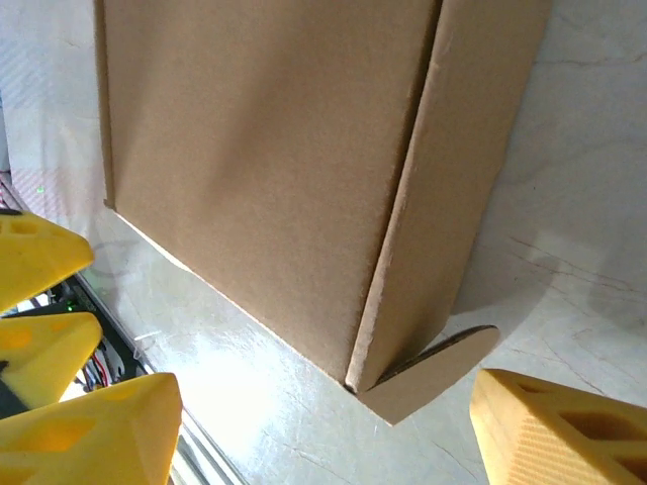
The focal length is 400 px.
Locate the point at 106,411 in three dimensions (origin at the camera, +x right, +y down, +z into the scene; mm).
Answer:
(-39, 31, 72)

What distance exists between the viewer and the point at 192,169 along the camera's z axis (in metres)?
0.126

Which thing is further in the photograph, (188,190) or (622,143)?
(188,190)

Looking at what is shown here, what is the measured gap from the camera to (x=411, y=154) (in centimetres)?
7.5

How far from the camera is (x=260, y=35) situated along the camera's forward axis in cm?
9.5

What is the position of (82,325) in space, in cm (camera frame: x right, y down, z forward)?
(-9.8, 3.4, 16.4)

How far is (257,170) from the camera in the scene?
0.105m

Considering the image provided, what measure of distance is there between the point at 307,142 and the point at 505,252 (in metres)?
0.071

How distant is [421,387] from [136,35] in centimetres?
14.3

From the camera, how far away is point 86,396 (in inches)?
3.08

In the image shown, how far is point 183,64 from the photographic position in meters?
0.118

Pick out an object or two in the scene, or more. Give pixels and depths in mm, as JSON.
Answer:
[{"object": "box", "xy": [262, 171], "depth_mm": 103}]

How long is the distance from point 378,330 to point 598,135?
0.074 meters

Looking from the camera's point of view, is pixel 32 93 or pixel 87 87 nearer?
pixel 87 87

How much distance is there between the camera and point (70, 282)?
0.413 m

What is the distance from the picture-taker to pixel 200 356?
10.31 inches

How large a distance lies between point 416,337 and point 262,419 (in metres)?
0.152

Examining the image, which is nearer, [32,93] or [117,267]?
[117,267]
